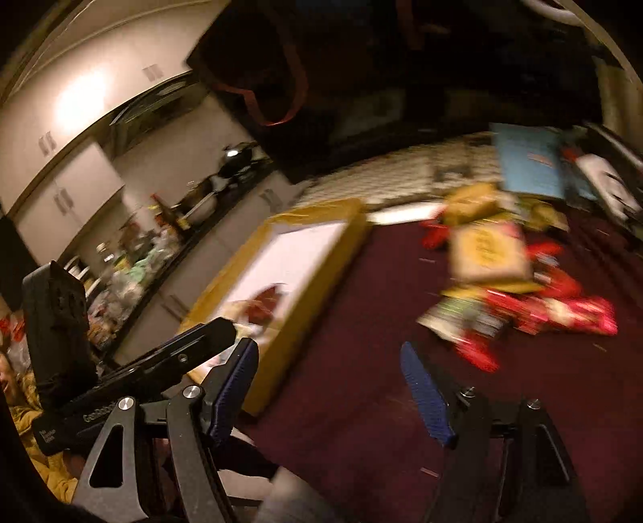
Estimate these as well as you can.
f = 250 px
Seen from the camera, the dark red mat at (362, 402) lies at a depth of 18.0 cm.
Seen from the camera, the spot at (249, 167) lies at a depth of 148.6 cm.
Seen from the camera, the spot at (269, 103) lies at a depth of 35.9 cm.
Seen from the camera, the spot at (482, 202) lies at a depth of 22.9 cm.
